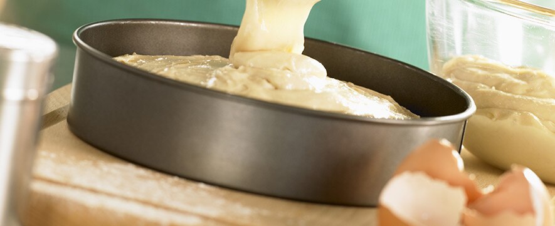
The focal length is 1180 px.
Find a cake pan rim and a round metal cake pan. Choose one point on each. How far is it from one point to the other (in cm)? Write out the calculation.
Cake pan rim: at (260, 102), depth ≈ 66.3 cm
Round metal cake pan: at (253, 123), depth ≈ 67.0 cm
Offset across the image ≈ 1.2 cm
Depth offset = 67.0 - 66.3 = 0.7 cm
Straight-line distance = √(offset across the image² + depth offset²) = √(1.2² + 0.7²) = 1.4 cm
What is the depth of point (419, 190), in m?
0.626
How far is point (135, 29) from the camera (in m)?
0.864
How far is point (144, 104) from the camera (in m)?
0.684
